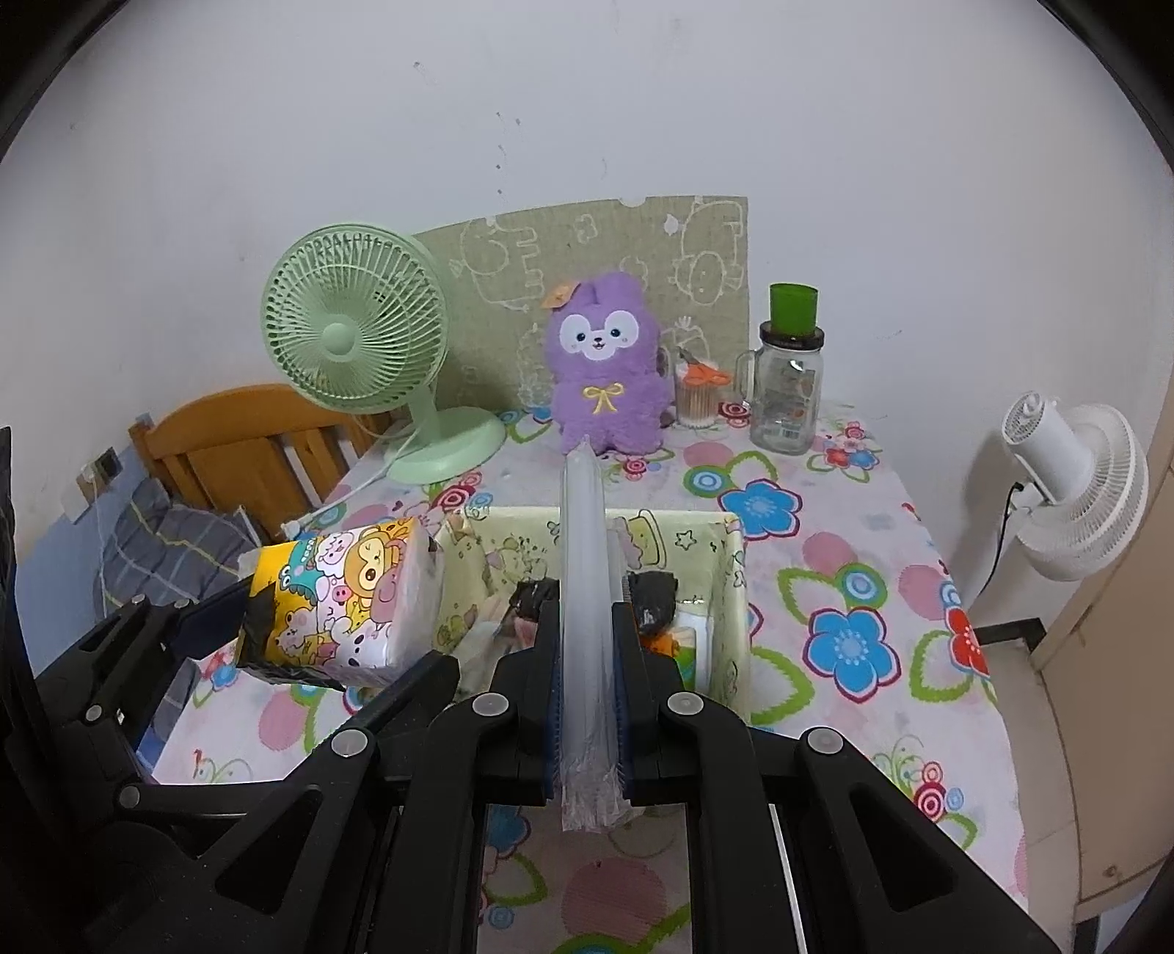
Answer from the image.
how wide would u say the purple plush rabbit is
Roughly 12.3 cm

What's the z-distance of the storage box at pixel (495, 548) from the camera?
Roughly 32.2 cm

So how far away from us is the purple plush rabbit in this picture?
Roughly 48.6 cm

